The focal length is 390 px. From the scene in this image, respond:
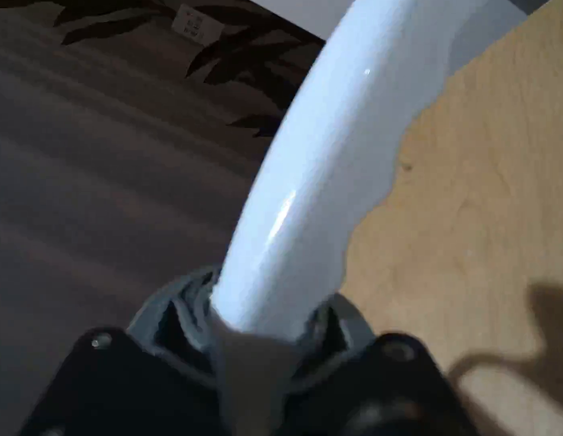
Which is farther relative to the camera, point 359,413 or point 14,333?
point 14,333

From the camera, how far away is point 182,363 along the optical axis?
77mm

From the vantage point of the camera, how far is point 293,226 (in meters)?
0.080

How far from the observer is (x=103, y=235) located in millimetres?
962

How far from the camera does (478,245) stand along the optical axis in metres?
0.228

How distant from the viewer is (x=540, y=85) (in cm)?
21.7

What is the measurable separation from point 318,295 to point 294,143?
3.4cm

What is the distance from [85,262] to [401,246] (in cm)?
85.9

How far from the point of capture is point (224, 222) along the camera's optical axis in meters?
1.108

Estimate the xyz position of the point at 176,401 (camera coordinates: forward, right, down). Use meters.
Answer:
(0.065, -0.017, 0.031)

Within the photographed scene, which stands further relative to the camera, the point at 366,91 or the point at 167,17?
the point at 167,17

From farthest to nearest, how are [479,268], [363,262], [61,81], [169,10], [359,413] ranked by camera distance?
1. [61,81]
2. [169,10]
3. [363,262]
4. [479,268]
5. [359,413]

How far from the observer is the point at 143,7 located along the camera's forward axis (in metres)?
0.906

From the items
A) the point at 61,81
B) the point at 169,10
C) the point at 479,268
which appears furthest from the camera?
the point at 61,81

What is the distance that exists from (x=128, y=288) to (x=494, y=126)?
91.6 centimetres

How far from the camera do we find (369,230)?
337mm

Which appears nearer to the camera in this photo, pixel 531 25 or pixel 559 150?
pixel 559 150

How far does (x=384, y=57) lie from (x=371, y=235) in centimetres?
27.1

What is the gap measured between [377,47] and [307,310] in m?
0.057

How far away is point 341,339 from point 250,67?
3.142ft

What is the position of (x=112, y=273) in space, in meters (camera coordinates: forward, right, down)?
(0.954, -0.417, 0.146)

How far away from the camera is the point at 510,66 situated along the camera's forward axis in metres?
0.246

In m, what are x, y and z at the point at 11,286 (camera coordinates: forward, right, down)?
(0.849, -0.626, 0.174)
